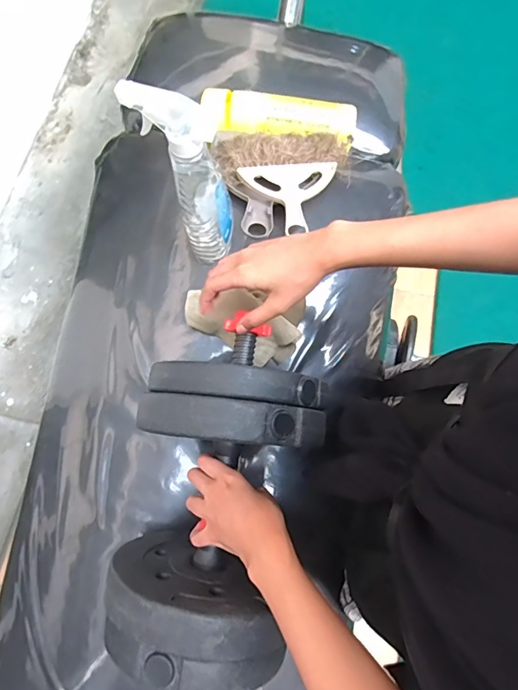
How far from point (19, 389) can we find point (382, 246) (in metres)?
1.061

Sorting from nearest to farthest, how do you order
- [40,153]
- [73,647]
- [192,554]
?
1. [192,554]
2. [73,647]
3. [40,153]

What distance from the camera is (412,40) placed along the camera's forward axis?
4.979 feet

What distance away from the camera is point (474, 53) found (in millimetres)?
1482

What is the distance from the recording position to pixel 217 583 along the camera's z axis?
418mm

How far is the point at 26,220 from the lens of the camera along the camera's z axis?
124.5cm

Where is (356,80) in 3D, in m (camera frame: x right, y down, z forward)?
(0.171, -0.464, 0.778)

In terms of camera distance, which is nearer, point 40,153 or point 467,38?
point 40,153

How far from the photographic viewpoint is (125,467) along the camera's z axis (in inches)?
21.54

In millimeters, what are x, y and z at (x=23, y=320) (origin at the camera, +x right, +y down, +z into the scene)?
(-626, -66, 1180)

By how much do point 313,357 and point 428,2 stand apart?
1568 millimetres

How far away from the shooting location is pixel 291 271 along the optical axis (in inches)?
15.99

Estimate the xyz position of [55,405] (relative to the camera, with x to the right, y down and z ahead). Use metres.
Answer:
(-0.276, 0.082, 0.601)

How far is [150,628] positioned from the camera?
0.365 metres

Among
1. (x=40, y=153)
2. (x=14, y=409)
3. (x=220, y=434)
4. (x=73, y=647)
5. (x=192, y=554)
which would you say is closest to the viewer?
(x=220, y=434)

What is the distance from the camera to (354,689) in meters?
0.298

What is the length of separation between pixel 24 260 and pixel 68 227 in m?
0.149

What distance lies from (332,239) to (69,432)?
422 mm

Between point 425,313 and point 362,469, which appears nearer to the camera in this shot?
point 362,469

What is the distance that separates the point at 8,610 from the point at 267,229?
575 mm

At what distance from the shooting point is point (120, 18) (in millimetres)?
1406

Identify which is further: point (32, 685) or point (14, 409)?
point (14, 409)

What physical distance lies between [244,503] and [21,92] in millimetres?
1959
